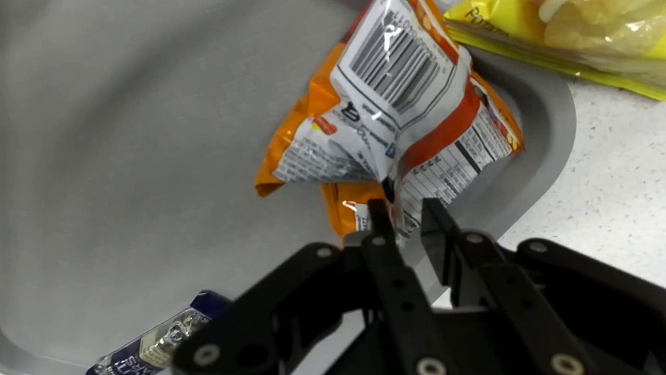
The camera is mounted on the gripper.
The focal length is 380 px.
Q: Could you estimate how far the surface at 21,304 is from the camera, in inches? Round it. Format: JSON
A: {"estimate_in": 12}
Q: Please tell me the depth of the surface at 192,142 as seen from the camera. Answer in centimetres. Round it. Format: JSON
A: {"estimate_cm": 21}
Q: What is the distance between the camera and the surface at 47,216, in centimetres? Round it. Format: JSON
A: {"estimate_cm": 24}
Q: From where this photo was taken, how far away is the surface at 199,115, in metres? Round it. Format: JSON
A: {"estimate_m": 0.20}
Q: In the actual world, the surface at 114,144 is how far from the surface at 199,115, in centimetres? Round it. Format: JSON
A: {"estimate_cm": 5}
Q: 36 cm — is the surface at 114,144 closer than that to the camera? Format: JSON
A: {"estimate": true}
